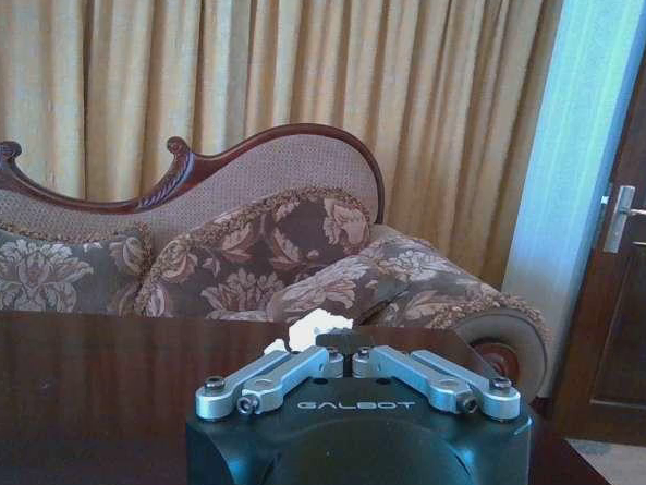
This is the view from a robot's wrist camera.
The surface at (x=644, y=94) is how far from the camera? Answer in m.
1.40 m.
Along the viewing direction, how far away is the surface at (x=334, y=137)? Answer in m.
1.63 m.
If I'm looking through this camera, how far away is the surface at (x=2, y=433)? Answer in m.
0.28 m.
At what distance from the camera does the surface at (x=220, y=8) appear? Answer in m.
1.90 m.
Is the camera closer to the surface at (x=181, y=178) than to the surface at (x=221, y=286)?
No.
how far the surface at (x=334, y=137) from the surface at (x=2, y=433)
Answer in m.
1.47 m.
